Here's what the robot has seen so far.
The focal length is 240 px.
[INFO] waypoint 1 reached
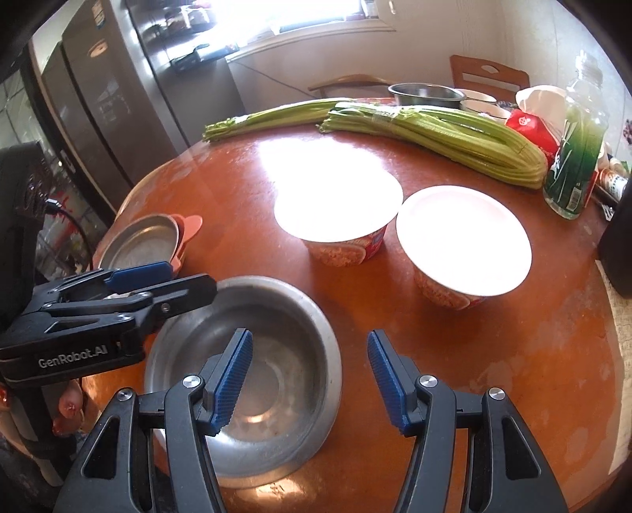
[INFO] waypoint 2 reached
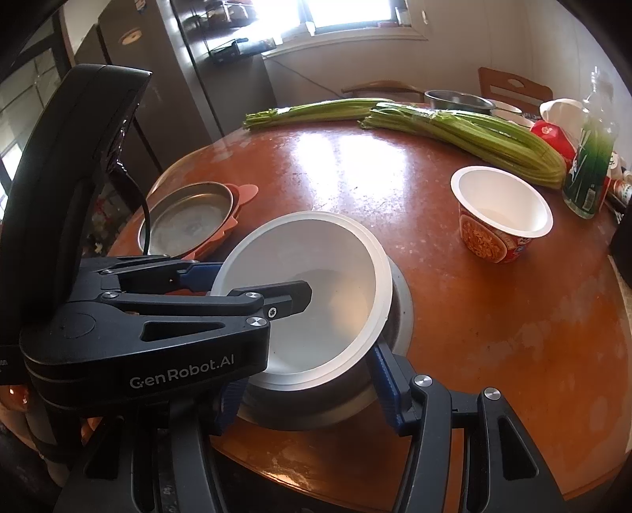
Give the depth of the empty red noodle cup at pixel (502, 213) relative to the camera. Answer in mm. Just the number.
204
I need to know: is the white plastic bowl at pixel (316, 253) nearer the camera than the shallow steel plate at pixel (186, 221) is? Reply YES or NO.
YES
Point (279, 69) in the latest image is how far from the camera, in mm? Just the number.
1059
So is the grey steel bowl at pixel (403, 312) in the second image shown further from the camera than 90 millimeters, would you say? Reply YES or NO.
YES
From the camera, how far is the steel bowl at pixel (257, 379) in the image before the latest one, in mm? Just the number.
171
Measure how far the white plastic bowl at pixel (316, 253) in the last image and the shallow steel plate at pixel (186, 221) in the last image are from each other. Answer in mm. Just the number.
225
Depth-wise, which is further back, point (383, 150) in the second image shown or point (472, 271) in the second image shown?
point (383, 150) in the second image shown
